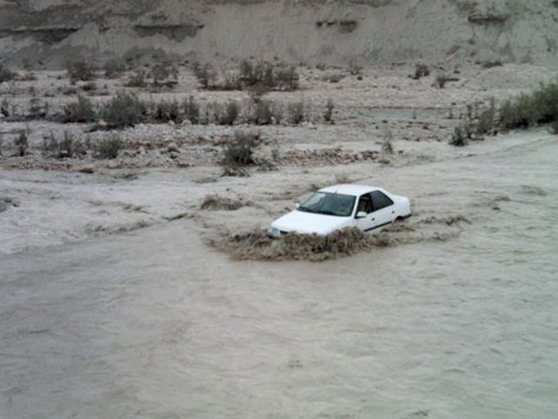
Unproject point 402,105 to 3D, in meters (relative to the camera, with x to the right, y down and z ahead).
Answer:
(5.29, -4.46, 31.66)

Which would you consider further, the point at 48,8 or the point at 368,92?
the point at 48,8

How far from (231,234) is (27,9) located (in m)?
41.7

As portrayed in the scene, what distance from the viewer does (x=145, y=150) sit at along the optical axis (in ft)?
67.7

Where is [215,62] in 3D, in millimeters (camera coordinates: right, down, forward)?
(-3774, -8738, 43376)

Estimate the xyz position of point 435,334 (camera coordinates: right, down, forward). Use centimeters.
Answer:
(192, 153, 903)

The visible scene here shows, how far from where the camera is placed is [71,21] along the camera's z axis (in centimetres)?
4765

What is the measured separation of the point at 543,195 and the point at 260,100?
1601cm

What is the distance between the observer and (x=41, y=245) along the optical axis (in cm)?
1310

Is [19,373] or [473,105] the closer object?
[19,373]

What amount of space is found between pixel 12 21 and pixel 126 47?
9504mm

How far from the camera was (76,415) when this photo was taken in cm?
701

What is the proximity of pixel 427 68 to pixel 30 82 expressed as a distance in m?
20.6

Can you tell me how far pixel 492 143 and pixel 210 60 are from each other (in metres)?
23.7

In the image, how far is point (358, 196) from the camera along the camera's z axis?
12185 millimetres

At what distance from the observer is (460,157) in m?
21.2

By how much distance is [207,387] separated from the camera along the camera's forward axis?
7637 millimetres

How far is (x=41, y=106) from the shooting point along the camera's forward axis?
95.9 ft

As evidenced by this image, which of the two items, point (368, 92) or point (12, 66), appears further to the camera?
point (12, 66)

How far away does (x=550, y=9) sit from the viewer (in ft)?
139

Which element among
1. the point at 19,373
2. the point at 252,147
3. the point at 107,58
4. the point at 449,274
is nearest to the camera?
the point at 19,373

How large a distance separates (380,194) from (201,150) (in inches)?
365

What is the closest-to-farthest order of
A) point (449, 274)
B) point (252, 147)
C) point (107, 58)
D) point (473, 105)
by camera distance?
point (449, 274) < point (252, 147) < point (473, 105) < point (107, 58)
